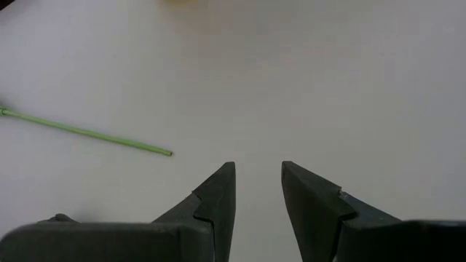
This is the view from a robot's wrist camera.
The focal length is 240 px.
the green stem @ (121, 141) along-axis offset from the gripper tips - 11 cm
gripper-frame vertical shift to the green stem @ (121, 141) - down by 3 cm
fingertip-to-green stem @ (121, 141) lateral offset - left by 12 cm
